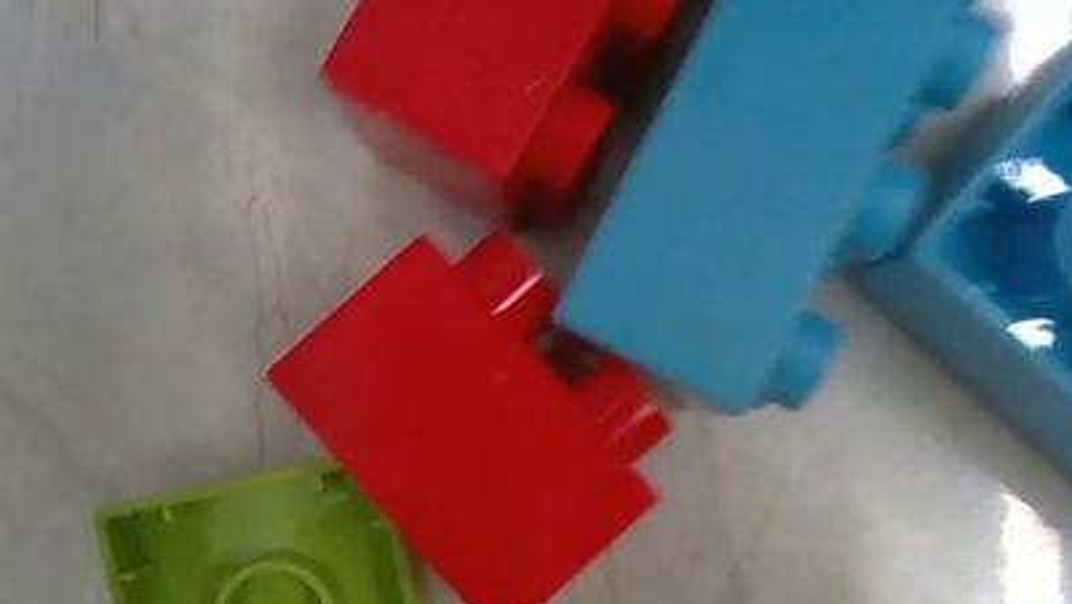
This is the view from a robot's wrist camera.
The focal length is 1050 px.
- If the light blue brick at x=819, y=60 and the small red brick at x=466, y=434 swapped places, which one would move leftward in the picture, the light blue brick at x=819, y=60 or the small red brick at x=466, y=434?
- The light blue brick
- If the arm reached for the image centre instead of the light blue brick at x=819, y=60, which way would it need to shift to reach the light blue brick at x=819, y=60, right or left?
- Right
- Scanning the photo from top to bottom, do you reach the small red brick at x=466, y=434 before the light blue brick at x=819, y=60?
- No
